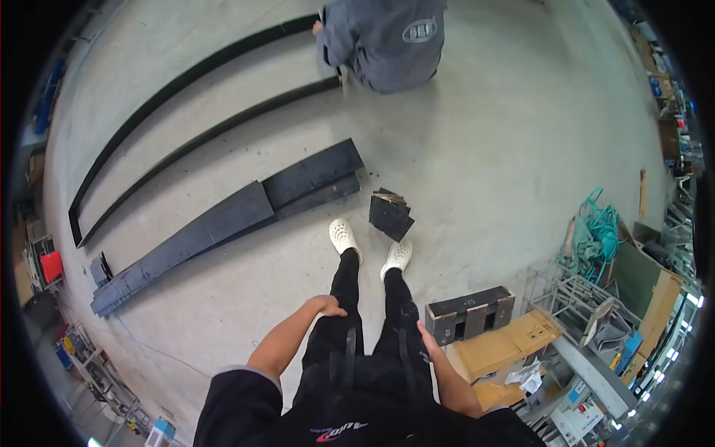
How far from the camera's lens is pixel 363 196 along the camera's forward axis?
1.176 meters

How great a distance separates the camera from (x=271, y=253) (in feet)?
3.980

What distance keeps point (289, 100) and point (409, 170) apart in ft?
2.421

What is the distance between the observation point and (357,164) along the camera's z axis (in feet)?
3.366

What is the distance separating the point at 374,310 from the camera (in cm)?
124.3

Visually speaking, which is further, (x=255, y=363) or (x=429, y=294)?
(x=429, y=294)

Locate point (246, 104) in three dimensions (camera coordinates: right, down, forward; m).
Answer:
(-0.632, -0.672, 0.997)

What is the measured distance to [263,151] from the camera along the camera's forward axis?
3.572 ft

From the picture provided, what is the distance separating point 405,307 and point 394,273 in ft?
1.216

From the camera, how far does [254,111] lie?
99.8cm

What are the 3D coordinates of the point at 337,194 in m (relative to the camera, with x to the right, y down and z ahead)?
(-0.118, -0.159, 1.092)

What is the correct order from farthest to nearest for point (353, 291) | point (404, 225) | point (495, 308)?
point (495, 308), point (404, 225), point (353, 291)

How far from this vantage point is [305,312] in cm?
52.1

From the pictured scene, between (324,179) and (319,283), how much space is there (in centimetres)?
61.6

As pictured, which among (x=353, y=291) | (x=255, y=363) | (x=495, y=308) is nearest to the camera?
(x=255, y=363)

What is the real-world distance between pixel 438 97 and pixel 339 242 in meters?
1.001

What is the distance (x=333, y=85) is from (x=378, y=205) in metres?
0.667

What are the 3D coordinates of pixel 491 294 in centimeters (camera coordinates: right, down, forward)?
(84.0, 43.3, 126.4)

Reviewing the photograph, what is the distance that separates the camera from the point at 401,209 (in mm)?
1024

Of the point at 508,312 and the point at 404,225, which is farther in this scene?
the point at 508,312

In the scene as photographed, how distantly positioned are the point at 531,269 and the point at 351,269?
134.3 centimetres

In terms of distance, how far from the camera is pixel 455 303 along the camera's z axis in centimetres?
131.1
